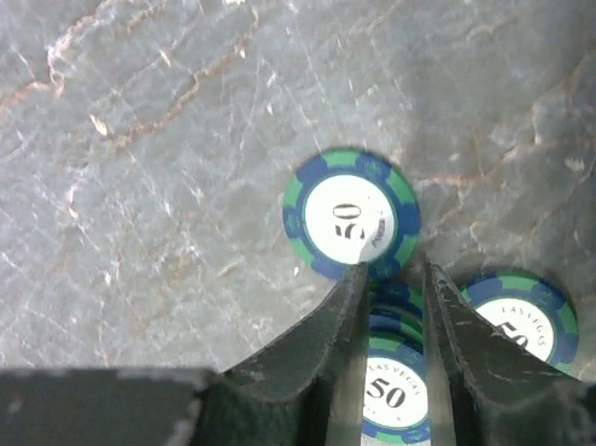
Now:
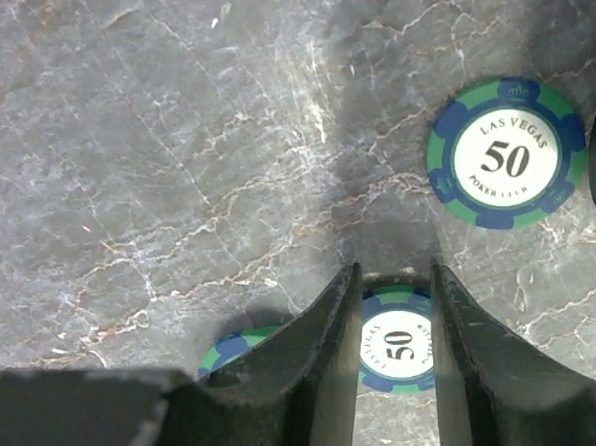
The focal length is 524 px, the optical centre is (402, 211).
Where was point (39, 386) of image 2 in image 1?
on the gripper
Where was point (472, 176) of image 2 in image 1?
hidden
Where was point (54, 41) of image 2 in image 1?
[184, 286]
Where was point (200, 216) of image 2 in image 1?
hidden
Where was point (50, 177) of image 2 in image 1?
hidden
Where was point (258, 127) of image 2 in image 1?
hidden
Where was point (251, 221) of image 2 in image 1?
hidden
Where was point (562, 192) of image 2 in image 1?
hidden
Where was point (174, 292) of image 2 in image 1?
out of view
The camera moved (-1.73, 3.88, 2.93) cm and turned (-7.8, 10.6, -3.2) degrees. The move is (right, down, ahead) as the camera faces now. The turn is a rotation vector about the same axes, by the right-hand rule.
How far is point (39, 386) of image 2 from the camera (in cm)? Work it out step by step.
Match in image 1: it moves with the camera, so can't triangulate
Estimated depth ≈ 3.3 cm
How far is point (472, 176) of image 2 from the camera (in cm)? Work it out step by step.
Match in image 1: hidden, so can't triangulate
Estimated depth ≈ 13.4 cm
